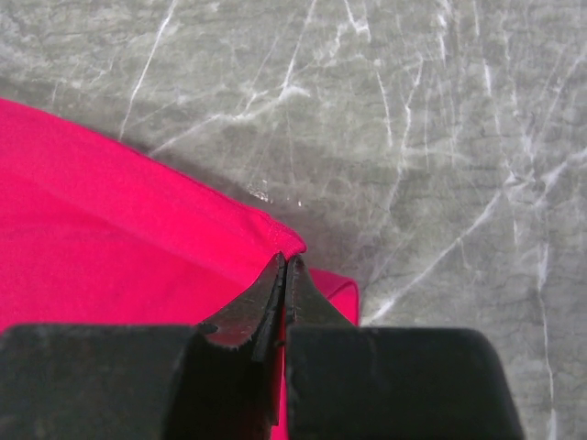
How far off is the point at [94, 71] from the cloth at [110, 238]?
roughly 0.146 meters
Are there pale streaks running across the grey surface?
Yes, there are.
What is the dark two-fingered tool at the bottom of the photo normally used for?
Gripping and picking up objects.
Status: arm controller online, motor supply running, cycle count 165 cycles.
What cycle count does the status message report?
165 cycles
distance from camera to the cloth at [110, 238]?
roughly 0.283 meters
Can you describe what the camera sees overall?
A dark gripper reaches in from the bottom of the view, with its tips at the edge of a bright pinkish-red fabric. The fabric lies on a grey surface with pale, marble-like veins.
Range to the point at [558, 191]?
roughly 0.242 meters
